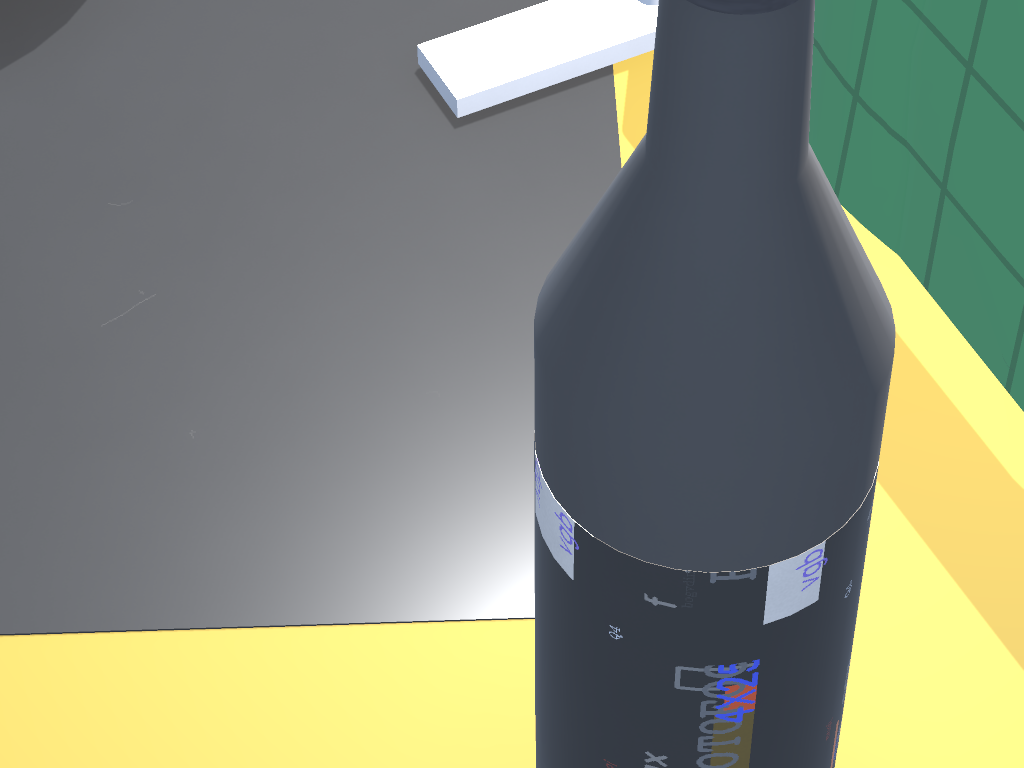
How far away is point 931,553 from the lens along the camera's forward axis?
764 mm

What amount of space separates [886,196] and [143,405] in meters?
0.226

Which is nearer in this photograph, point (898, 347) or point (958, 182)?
point (958, 182)

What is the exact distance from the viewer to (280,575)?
760 mm

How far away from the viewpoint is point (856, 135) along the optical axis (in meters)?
0.768

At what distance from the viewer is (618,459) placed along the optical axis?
553mm

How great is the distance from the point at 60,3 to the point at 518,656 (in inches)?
12.42

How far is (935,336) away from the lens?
0.819 metres

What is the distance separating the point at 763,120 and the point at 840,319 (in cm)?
5.5

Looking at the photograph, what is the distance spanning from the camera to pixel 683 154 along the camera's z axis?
0.516 m

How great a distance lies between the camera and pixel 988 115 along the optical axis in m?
0.703

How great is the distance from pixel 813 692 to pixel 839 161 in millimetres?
210

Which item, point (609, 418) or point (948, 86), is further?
point (948, 86)

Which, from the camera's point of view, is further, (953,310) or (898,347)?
(898,347)

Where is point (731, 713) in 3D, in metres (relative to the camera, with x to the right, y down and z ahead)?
(0.050, 0.074, 0.611)

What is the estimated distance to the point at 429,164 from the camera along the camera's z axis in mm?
870

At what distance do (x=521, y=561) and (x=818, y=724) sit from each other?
0.147 m

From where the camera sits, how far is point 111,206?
858mm

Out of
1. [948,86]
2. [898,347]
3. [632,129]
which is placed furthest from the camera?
[632,129]

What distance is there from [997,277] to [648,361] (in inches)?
8.38

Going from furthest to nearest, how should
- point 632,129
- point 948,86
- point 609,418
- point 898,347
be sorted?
point 632,129
point 898,347
point 948,86
point 609,418

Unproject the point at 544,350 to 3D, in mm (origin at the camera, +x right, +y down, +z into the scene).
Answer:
(7, -7, 562)

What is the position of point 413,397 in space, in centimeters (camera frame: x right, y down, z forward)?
(-2.9, 0.4, 80.4)
